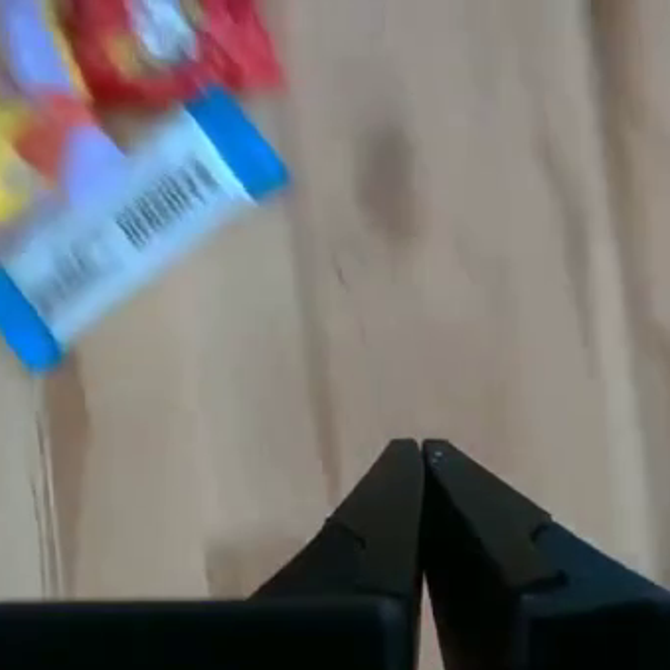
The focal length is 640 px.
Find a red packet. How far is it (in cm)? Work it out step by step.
Location: (159, 48)
Endpoints: (76, 54), (275, 54)
Span in the image = 275 - 76 = 199 px
Physical span ≈ 5.9 cm
Depth = focal length × physical span / span in the image = 640 × 5.9 / 199 = 19.0 cm
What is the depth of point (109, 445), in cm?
19.4
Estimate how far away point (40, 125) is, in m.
0.18
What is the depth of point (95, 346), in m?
0.19
